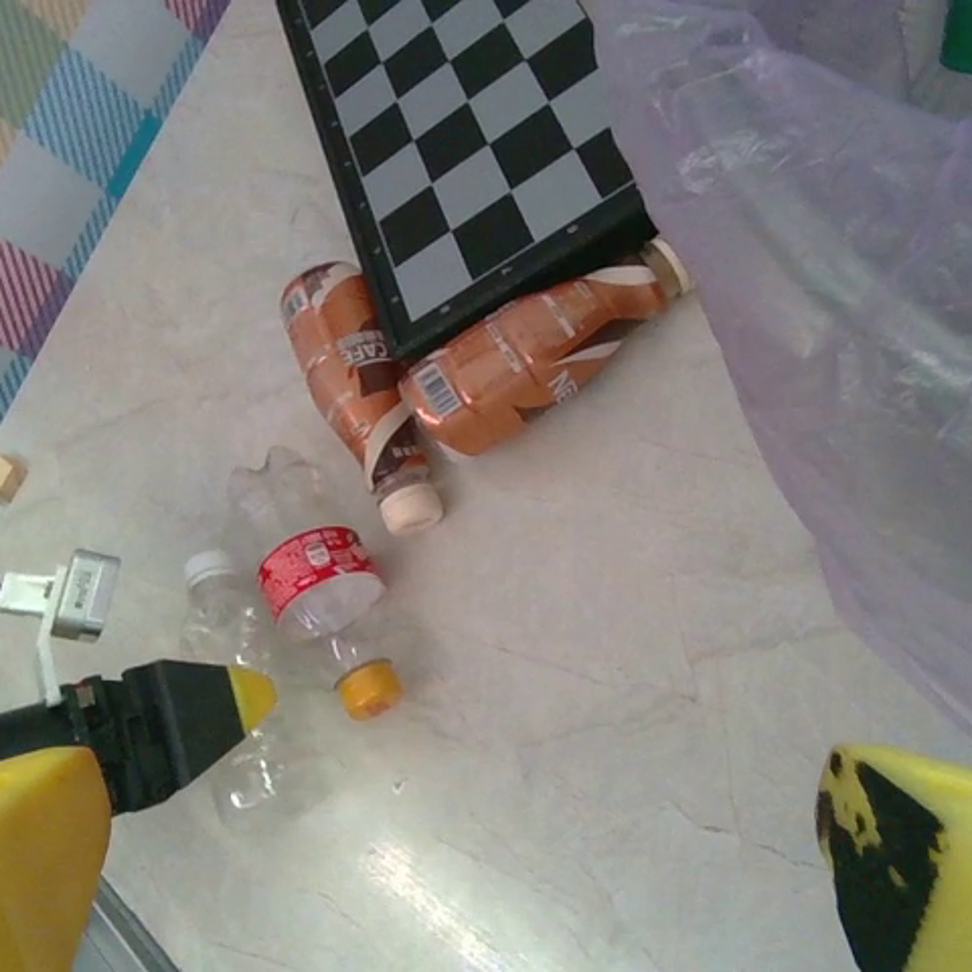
Does the whitish plastic bottle at pixel [316, 572] need to be pushed right or left to be horizontally centred in the photo? right
which is further from the gripper's fingertips, the checkerboard at pixel [487, 187] or the orange-brown-labelled bottle at pixel [472, 393]? give the object's name. the checkerboard
Does 20in of forward motion overshoot the whitish plastic bottle at pixel [316, 572], in terms of where the gripper's fingertips end up? yes
Starting at the whitish plastic bottle at pixel [316, 572] in the picture, would you move down or up to reach the checkerboard at pixel [487, 187]? up
